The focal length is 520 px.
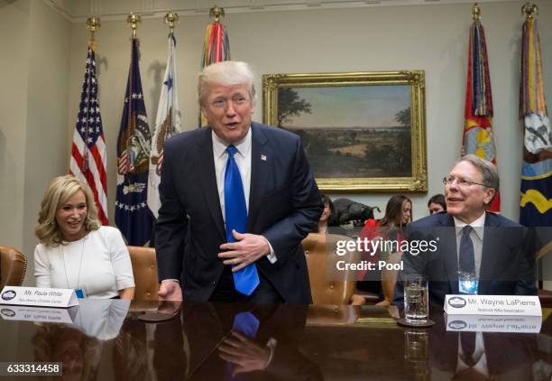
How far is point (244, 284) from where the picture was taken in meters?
1.92

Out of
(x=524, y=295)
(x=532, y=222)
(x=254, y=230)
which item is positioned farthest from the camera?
(x=532, y=222)

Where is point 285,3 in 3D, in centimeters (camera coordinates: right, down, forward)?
(11, -226, 628)

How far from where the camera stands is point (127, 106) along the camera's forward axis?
19.8ft

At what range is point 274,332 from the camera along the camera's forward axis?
135 centimetres

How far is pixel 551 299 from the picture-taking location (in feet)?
11.8

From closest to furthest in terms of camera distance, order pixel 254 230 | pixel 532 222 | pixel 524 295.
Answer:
pixel 524 295 → pixel 254 230 → pixel 532 222

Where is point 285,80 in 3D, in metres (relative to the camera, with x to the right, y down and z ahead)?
(0.11, -1.30, 6.19)

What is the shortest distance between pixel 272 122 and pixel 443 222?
4.14 metres

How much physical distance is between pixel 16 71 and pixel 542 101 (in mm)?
5646

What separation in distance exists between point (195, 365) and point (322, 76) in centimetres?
540

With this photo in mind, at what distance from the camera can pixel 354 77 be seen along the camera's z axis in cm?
609

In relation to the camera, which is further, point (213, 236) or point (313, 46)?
point (313, 46)

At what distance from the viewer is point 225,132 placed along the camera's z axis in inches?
78.7

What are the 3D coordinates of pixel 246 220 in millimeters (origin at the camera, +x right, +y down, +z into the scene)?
(-113, 117, 2016)

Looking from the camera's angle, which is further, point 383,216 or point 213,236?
point 383,216

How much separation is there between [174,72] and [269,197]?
436cm

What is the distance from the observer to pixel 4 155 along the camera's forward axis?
18.3ft

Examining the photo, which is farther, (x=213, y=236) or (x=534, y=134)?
(x=534, y=134)

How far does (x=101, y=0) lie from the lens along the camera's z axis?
655 centimetres

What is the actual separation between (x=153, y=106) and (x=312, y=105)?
1962 millimetres

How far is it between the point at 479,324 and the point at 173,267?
1166 millimetres

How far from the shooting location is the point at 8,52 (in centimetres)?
565
